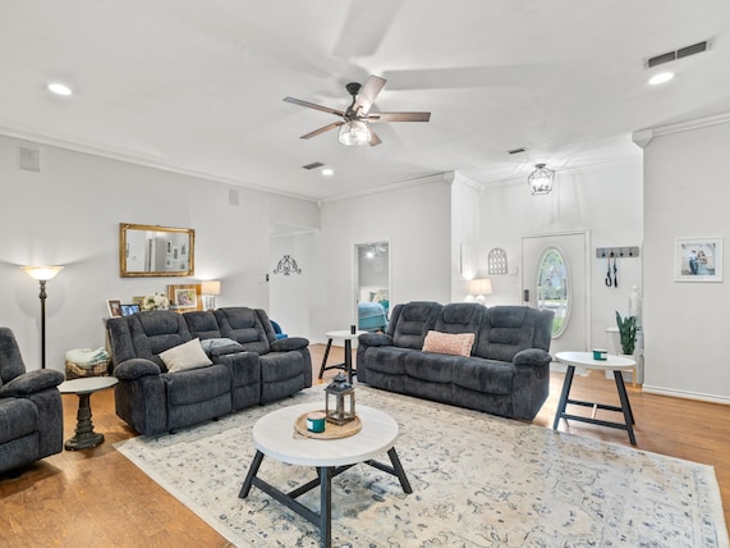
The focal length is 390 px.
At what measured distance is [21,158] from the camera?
416cm

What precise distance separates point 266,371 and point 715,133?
17.3ft

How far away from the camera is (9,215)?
407 cm

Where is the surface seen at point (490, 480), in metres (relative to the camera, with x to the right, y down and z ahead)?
(0.81, 1.35, 2.61)

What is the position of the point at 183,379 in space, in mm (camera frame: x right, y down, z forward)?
(-1563, 906, 3313)

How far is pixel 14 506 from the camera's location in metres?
2.26

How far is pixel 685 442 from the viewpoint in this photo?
10.7ft

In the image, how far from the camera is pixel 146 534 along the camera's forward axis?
2.03 meters

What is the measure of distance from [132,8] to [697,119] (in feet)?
17.2

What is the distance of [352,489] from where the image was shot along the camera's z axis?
2.47 meters

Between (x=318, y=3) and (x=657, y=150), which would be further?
(x=657, y=150)

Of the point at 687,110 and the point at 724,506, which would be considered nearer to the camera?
the point at 724,506

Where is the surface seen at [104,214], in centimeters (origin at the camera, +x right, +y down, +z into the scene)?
(-329, -75, 482)

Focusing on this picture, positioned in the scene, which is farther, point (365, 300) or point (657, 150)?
point (365, 300)

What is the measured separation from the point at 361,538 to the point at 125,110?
4.01 meters

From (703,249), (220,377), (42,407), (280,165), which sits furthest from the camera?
(280,165)

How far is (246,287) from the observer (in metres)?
6.39

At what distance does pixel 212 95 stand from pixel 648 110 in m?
4.15

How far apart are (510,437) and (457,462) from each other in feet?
2.31

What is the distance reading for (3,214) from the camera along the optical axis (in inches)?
159

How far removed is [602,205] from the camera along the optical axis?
581 cm

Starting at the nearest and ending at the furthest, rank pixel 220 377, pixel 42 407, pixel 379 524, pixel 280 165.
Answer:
pixel 379 524 < pixel 42 407 < pixel 220 377 < pixel 280 165

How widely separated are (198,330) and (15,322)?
1.96 metres
